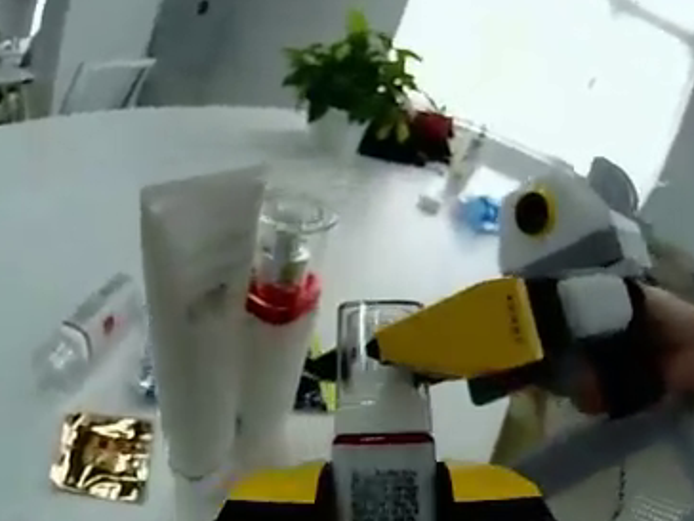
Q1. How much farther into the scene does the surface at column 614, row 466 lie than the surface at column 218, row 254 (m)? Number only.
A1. 0.050

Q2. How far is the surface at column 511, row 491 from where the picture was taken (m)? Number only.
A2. 0.079

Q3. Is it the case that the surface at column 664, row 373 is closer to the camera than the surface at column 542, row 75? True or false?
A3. true

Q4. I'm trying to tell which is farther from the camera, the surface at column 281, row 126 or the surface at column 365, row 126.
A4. surface at column 281, row 126

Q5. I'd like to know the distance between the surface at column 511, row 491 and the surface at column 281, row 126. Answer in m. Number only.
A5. 1.259

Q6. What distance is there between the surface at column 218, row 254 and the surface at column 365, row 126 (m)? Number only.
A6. 0.938

